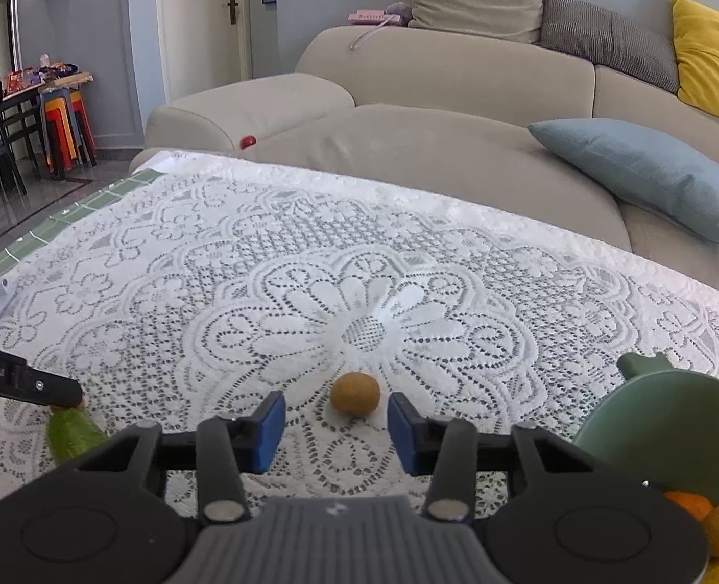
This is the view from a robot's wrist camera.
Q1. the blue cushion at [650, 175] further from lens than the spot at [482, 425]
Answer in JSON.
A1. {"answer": true}

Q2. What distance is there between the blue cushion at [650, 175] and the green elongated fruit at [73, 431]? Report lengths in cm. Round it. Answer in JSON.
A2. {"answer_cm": 78}

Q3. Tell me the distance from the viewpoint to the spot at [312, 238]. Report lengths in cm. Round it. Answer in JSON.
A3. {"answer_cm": 39}

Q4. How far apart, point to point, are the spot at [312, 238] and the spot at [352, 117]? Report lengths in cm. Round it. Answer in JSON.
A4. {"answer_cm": 58}

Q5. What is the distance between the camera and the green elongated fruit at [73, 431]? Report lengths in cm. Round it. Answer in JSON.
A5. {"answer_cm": 16}

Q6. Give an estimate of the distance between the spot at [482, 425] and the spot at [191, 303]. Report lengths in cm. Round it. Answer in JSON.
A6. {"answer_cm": 24}

